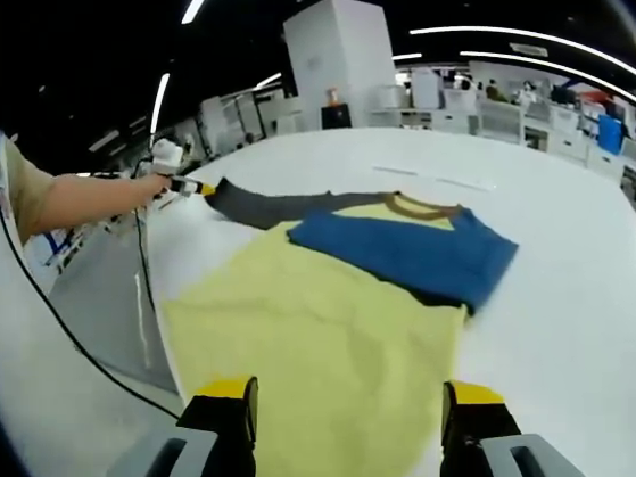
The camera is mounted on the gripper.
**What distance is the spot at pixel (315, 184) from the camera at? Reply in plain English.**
The spot at pixel (315, 184) is at a depth of 569 mm.

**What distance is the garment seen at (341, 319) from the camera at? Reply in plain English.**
The garment seen at (341, 319) is at a depth of 220 mm.

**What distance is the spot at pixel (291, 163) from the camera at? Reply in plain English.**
The spot at pixel (291, 163) is at a depth of 838 mm.

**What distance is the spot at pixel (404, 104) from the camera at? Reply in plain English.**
The spot at pixel (404, 104) is at a depth of 2300 mm.

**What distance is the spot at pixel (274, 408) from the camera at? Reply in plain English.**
The spot at pixel (274, 408) is at a depth of 157 mm.

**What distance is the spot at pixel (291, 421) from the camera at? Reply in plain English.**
The spot at pixel (291, 421) is at a depth of 145 mm.

